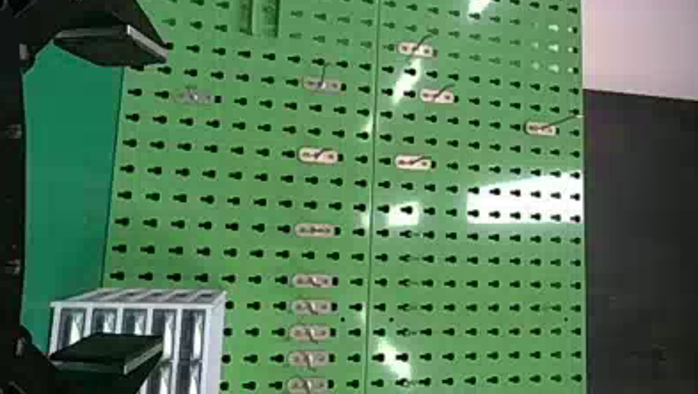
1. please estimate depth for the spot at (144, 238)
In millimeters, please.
It's about 708mm away.
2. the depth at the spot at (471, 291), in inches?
Its depth is about 32in.
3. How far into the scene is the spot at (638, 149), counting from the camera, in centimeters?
Around 97cm.
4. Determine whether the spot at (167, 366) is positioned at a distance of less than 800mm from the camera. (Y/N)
Y.
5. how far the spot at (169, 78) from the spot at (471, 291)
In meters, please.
They're about 0.75m apart.
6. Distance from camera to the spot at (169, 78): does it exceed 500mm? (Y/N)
Y.
